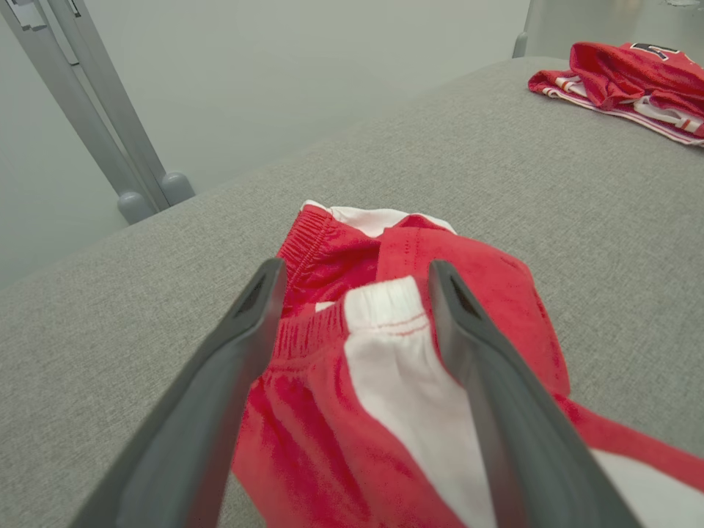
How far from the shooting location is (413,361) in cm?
8.7

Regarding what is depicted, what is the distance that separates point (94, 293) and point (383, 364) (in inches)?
9.14

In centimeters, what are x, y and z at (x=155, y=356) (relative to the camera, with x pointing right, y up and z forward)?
(-10.8, -5.1, 19.5)

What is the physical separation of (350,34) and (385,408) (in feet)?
2.268

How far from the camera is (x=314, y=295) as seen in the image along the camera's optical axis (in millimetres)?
189

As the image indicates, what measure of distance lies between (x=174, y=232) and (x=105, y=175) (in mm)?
331

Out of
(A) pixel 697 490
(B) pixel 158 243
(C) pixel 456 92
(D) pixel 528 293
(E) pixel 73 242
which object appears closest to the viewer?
(A) pixel 697 490

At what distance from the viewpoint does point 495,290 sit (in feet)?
0.475

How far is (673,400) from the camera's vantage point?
168 millimetres

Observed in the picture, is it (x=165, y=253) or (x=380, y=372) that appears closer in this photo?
(x=380, y=372)

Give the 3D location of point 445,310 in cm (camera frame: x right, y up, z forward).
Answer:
(2.2, -1.1, 8.6)

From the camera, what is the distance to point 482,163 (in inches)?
11.84

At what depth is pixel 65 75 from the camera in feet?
1.339

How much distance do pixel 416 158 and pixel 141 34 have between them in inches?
15.85

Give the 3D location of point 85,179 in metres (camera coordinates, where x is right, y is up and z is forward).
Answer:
(-0.376, 0.120, 0.485)

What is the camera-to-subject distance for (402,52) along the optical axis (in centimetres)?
71.1

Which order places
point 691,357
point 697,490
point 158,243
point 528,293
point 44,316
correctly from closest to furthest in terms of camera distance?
point 697,490 < point 528,293 < point 691,357 < point 44,316 < point 158,243

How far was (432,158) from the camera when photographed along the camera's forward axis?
312 mm

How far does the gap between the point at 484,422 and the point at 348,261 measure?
132mm

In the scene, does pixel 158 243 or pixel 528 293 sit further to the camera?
pixel 158 243

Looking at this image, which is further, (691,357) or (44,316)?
(44,316)

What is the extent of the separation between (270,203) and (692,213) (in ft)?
1.031

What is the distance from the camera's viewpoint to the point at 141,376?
187 mm
